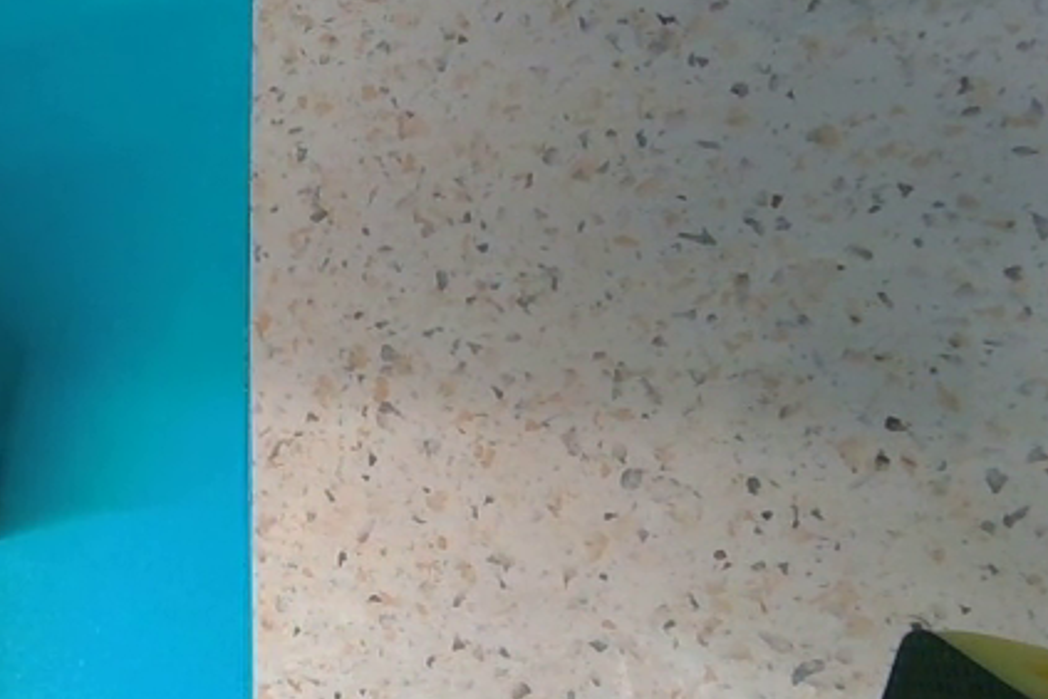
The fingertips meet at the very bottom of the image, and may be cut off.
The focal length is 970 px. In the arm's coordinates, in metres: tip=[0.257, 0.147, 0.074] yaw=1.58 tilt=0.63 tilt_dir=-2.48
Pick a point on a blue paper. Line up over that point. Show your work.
Blue paper: pixel (40, 145)
Where the gripper would land: (582, 549)
Error right in the picture ≈ -0.111 m
Error up in the picture ≈ 0.075 m
Picture right, in the arm's axes = (cos(yaw), sin(yaw)) = (cos(1.58), sin(1.58)) = (-0.009, 1.000)
Picture up, in the arm's axes = (-sin(yaw), cos(yaw)) = (-1.000, -0.009)
Move = error right × picture right + error up × picture up = -0.111 × (-0.009, 1.000) + 0.075 × (-1.000, -0.009) = (-0.074, -0.112) m
Goal = tip + move = (0.257, 0.147) + (-0.074, -0.112) = (0.183, 0.035) m
Distance to move = √((-0.074)² + (-0.112)²) = 0.134 m
Lined up before the move (within 0.02 m)? 0.134 ≥ 0.02, so no
